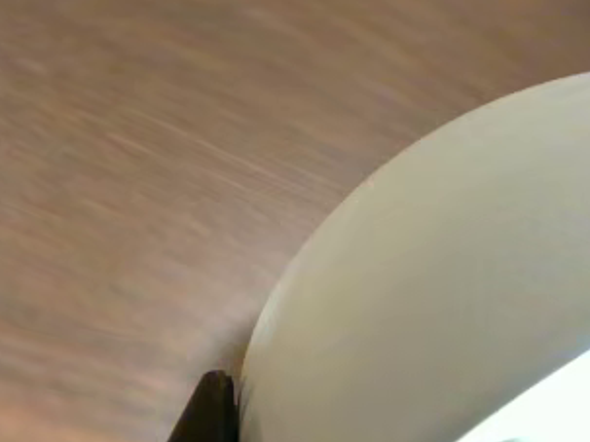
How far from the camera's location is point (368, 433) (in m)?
0.06

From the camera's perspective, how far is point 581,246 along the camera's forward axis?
0.06 metres

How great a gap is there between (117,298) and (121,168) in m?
0.05

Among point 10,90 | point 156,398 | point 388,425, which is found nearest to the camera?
point 388,425

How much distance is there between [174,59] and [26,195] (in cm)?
7.3

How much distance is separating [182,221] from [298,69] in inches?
2.81

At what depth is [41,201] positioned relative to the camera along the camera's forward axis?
0.735ft

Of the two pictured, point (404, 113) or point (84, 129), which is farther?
point (404, 113)

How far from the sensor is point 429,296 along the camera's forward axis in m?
0.07

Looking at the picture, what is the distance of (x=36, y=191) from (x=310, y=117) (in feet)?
0.34

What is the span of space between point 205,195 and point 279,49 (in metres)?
0.06

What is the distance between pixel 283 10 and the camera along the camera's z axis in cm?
21.8

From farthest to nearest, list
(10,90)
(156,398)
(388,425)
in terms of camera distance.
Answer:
(156,398), (10,90), (388,425)

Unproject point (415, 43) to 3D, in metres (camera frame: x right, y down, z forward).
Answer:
(0.044, -0.065, 0.233)

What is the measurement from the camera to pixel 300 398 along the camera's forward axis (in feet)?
0.24

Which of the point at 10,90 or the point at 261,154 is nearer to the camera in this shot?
the point at 10,90

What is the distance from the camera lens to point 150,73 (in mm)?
216

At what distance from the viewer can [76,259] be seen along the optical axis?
235mm

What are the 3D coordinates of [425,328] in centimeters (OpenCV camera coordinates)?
(1.3, 1.1, 6.7)

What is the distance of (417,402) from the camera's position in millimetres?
62

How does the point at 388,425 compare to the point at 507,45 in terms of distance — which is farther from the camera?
the point at 507,45

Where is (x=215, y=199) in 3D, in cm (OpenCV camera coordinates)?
(-3.1, -0.8, 23.8)
